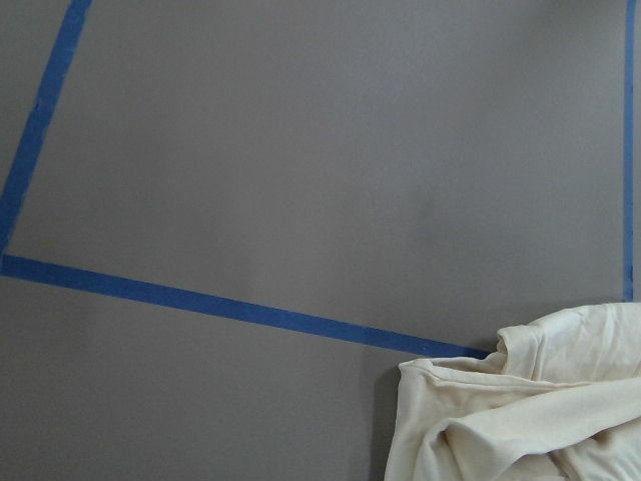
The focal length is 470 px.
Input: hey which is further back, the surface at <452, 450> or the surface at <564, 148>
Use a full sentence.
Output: From the camera's viewpoint, the farther of the surface at <452, 450> and the surface at <564, 148> is the surface at <564, 148>.
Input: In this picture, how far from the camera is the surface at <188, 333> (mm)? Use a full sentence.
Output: The surface at <188, 333> appears at a camera distance of 234 mm.
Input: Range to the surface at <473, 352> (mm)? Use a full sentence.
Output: Along the camera's viewing axis, the surface at <473, 352> is 288 mm out.
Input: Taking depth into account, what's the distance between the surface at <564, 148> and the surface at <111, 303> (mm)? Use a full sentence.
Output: The surface at <111, 303> lies at a distance from the surface at <564, 148> of about 319 mm.
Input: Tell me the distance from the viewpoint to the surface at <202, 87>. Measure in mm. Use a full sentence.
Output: The range from the camera to the surface at <202, 87> is 258 mm.
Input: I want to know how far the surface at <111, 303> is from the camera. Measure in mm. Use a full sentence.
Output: From the look of it, the surface at <111, 303> is 225 mm from the camera.
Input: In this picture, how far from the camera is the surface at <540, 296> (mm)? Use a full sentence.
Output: Measured from the camera, the surface at <540, 296> is 312 mm away.
